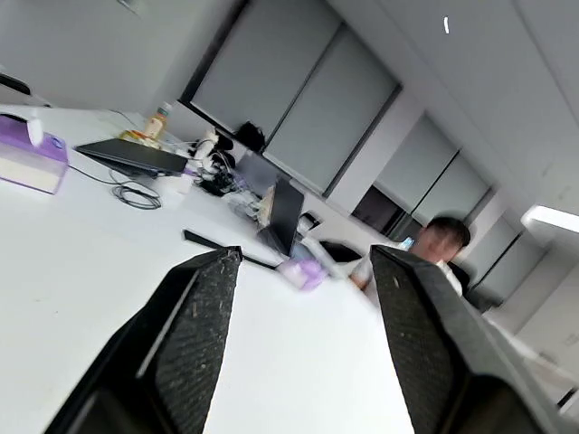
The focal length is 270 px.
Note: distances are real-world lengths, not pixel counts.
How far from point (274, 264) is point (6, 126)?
1.966ft

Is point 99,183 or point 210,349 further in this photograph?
point 99,183

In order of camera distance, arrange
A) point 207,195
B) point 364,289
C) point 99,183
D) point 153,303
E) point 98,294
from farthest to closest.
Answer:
point 364,289, point 207,195, point 99,183, point 98,294, point 153,303

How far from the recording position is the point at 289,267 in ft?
2.424

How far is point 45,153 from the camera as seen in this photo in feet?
1.371

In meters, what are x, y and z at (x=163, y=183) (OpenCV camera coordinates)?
(-0.415, -0.159, 0.836)

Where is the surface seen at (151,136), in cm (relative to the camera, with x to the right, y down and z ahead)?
(-59.0, -39.5, 109.6)

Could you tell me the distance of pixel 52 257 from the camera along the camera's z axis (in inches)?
13.06

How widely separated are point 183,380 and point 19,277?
34.5 cm

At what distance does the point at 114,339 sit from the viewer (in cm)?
5.5

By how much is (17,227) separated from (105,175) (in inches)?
13.14

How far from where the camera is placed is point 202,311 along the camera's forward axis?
7.0cm

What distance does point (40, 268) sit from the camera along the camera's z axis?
309 mm

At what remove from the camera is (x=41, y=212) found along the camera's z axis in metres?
0.389

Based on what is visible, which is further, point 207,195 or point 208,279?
point 207,195

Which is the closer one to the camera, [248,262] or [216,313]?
[216,313]

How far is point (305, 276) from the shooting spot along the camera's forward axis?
0.734 m

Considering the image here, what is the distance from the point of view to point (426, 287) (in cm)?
6.6

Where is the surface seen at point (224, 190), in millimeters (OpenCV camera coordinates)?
(-338, -203, 1238)

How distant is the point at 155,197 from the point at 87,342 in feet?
1.636

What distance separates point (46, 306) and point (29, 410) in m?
0.113

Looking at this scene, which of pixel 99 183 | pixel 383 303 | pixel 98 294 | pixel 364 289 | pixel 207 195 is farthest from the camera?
pixel 364 289

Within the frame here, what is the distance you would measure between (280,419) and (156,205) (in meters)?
0.542
